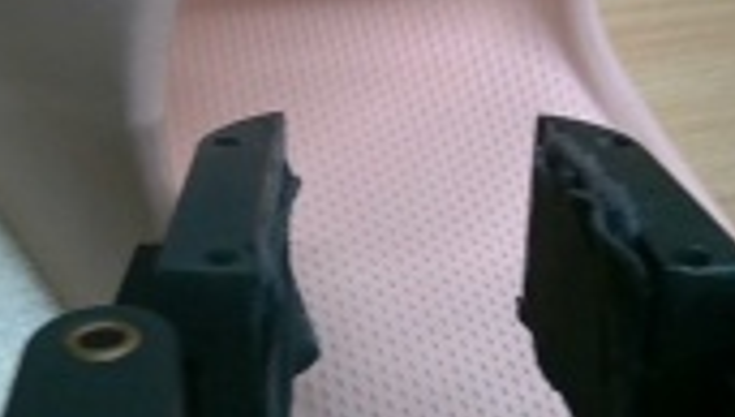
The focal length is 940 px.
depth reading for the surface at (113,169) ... 10.0 cm.
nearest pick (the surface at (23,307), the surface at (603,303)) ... The surface at (603,303).
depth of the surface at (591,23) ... 19.2 cm.
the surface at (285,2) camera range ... 17.5 cm.
